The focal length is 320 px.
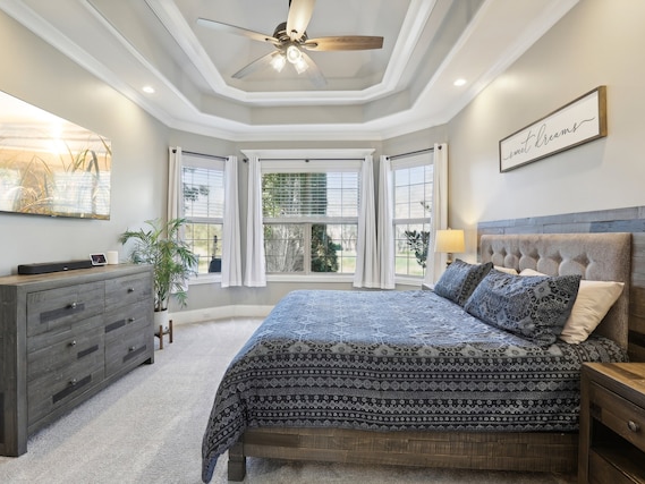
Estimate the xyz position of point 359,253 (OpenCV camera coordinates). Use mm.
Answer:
(531, 163, 4747)

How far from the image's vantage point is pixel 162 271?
3.53m

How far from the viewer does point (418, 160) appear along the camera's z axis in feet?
14.7

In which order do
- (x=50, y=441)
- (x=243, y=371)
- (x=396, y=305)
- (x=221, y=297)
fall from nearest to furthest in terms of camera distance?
(x=243, y=371) → (x=50, y=441) → (x=396, y=305) → (x=221, y=297)

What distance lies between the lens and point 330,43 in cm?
262

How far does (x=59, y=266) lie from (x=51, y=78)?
1.50 m

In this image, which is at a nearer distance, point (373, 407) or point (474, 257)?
point (373, 407)

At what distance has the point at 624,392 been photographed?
1.31 m

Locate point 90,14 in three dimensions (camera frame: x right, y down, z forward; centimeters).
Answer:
(-170, -166, 229)

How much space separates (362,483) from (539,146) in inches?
99.8

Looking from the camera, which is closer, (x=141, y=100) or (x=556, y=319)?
(x=556, y=319)

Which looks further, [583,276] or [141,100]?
[141,100]

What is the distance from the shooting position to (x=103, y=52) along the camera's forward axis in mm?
2727

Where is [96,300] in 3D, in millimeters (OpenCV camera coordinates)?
(-1671, 435, 2321)

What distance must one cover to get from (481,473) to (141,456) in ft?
6.00

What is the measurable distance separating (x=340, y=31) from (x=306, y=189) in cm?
212

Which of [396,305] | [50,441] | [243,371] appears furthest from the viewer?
[396,305]

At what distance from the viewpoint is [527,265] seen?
99.6 inches

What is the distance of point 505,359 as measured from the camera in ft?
5.27

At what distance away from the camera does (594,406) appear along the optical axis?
4.82 feet

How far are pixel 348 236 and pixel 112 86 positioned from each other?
3.44 metres

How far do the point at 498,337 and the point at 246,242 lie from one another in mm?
3678

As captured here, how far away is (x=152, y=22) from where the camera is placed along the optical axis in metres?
2.87
